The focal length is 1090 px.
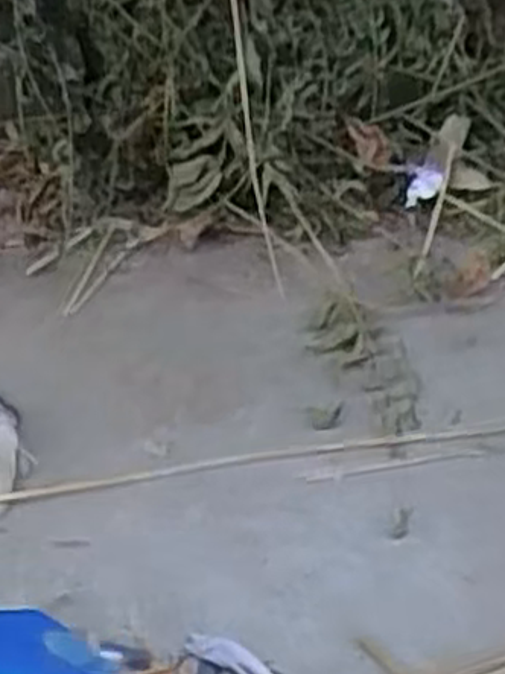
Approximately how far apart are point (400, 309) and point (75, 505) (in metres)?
0.495

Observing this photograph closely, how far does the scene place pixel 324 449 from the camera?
115.5 centimetres

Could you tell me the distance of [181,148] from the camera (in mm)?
1346

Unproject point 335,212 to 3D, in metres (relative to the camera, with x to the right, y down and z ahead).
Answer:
(0.106, -0.160, 1.432)

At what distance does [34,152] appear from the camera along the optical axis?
1326 millimetres

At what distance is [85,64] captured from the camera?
1.387m

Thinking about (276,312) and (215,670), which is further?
(276,312)

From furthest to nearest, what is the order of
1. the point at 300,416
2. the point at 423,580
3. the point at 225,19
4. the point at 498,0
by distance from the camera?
the point at 498,0, the point at 225,19, the point at 300,416, the point at 423,580

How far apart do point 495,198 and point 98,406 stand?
63.3 centimetres

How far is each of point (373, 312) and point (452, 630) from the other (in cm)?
42.2

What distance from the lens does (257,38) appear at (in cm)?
133.9

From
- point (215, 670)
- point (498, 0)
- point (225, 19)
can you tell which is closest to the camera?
point (215, 670)

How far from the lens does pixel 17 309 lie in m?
1.242

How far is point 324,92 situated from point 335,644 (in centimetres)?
72.1

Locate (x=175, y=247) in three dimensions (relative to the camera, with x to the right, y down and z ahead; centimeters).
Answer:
(-9.5, -11.0, 134.8)

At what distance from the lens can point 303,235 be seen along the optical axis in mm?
1375

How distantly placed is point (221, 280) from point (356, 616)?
47.8 cm

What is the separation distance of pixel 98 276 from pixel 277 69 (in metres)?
0.335

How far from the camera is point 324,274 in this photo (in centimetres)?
137.0

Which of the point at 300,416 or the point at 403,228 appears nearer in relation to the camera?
the point at 300,416

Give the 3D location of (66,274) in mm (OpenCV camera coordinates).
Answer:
(-221, -74, 1289)

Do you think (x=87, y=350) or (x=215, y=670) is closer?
(x=215, y=670)

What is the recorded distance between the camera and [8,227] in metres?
1.324
